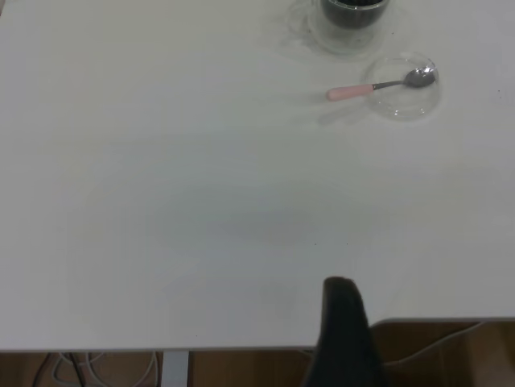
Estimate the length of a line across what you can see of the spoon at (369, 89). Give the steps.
Physical size ≈ 12.6 cm
Opposite edges: (329, 99), (434, 74)
Size in pixels = √((434 − 329)² + (99 − 74)²) = 108 px
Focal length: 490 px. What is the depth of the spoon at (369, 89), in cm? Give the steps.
Depth = focal length × physical size / size in pixels = 490 × 12.6 / 108 = 57.2 cm
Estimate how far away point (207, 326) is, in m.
0.459
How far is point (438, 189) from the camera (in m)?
0.516
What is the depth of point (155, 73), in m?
0.578
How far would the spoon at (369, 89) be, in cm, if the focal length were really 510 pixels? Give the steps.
Depth = focal length × physical size / size in pixels = 510 × 12.6 / 108 = 59.5 cm
